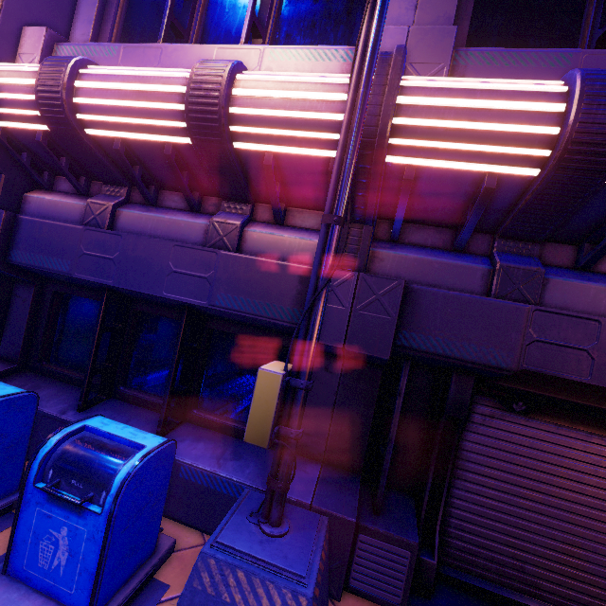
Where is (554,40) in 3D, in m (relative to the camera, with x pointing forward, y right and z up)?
(3.43, 2.84, 2.97)

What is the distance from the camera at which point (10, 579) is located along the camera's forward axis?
227 centimetres

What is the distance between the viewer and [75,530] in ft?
7.18

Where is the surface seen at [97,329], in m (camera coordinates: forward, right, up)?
(3.82, -2.59, -0.33)

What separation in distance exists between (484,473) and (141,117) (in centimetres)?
516

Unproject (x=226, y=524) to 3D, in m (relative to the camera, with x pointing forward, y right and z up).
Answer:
(2.04, -0.51, -1.49)

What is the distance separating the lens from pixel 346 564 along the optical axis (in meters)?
2.77

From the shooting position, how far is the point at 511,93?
233 cm

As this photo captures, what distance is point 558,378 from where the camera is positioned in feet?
9.66

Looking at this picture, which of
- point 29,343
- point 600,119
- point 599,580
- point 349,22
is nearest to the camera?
point 600,119

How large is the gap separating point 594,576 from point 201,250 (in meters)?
5.17

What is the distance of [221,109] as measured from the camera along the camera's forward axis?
109 inches

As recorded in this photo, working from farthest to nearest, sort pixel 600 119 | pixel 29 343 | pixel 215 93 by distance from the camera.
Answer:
pixel 29 343 > pixel 215 93 > pixel 600 119

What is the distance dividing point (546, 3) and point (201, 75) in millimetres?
4014

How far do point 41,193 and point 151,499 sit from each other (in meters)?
4.53

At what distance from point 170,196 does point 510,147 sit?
3801 mm

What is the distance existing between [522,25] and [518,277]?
10.1ft

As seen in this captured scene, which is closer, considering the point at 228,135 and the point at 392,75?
the point at 392,75

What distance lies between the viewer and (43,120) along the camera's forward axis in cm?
350

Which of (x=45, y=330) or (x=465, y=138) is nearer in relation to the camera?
(x=465, y=138)

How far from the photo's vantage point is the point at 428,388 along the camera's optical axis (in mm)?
3328

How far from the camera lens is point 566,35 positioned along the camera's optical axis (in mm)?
3404

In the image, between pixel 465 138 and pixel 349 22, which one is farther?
pixel 349 22
